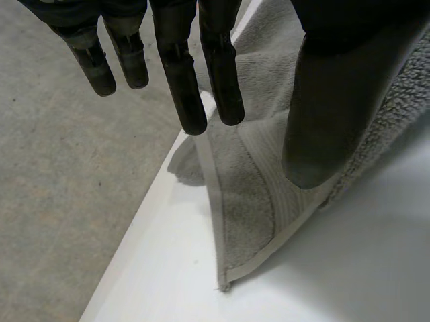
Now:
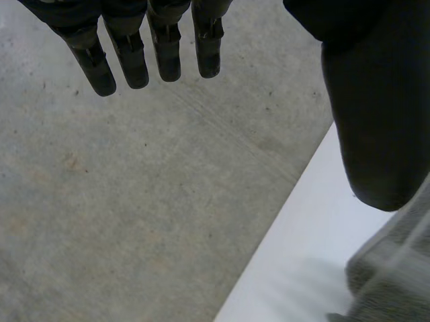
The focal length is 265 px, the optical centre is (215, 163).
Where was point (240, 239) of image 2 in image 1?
[131, 185]
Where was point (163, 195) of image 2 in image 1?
[43, 150]
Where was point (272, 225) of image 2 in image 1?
[160, 169]
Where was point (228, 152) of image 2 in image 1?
[110, 104]
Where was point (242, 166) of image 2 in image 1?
[126, 117]
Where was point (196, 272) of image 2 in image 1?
[89, 219]
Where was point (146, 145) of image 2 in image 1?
[14, 100]
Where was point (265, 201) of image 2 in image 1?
[152, 148]
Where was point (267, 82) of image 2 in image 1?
[145, 32]
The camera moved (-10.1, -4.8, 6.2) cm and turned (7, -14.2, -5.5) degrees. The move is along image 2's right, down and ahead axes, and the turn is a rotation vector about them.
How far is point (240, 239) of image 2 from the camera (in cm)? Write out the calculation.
Match in image 1: (131, 185)
Lens distortion: small
With the camera's turn undone = (131, 185) rotated by (-7, 14.2, 5.5) degrees = (195, 212)
Disparity in x = 195 - 240 = -45 px
Pixels from centre = 195 - 215 = -20 px
Depth = (focal length * move right - pixels from centre * move ahead) / disparity = (265 * (-10.1) - (-20) * 6.2) / (-45) = (-2676.5 - (-124)) / (-45) = -2552.5 / (-45) = 56.7 cm
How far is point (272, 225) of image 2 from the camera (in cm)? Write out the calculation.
Match in image 1: (160, 169)
Lens distortion: small
With the camera's turn undone = (160, 169) rotated by (-7, 14.2, 5.5) degrees = (224, 199)
Disparity in x = 224 - 272 = -48 px
Pixels from centre = 224 - 215 = 9 px
Depth = (focal length * move right - pixels from centre * move ahead) / disparity = (265 * (-10.1) - 9 * 6.2) / (-48) = (-2676.5 - 55.8) / (-48) = -2732.3 / (-48) = 56.9 cm
